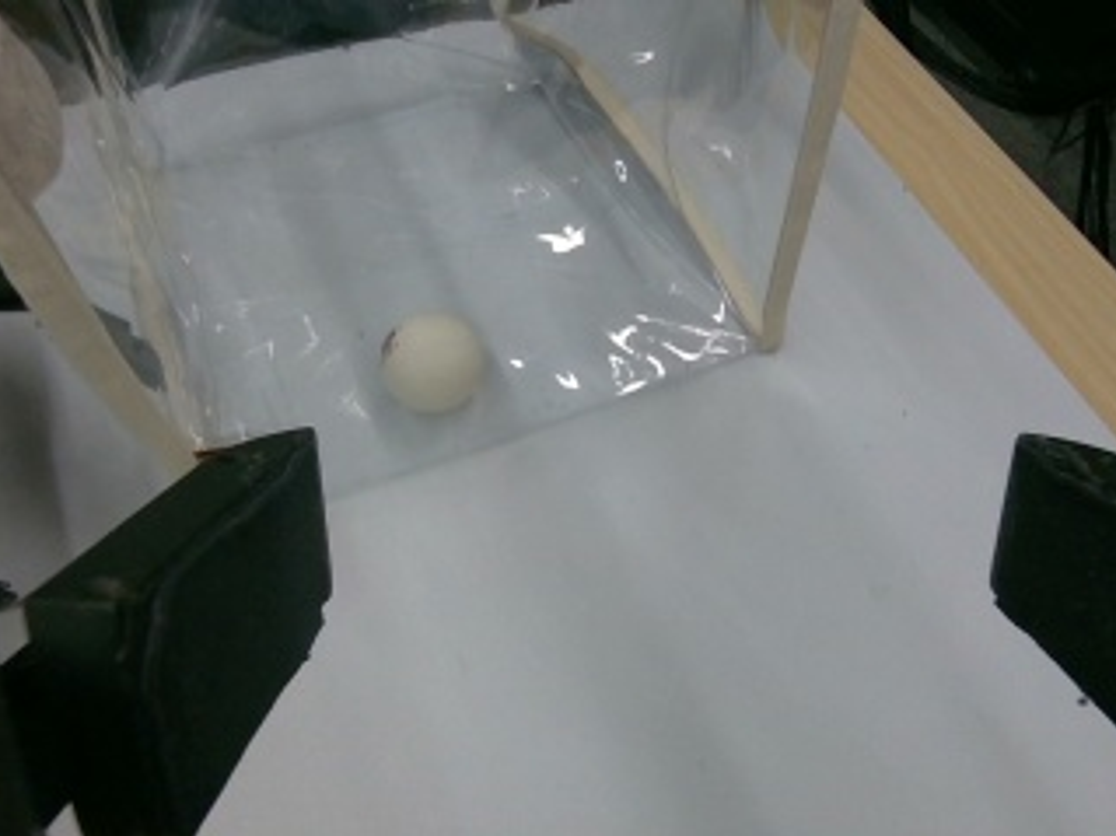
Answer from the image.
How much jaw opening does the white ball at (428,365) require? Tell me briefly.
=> Around 3.9 centimetres, I'd say.
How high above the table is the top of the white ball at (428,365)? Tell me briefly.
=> It reaches 3.7 centimetres.
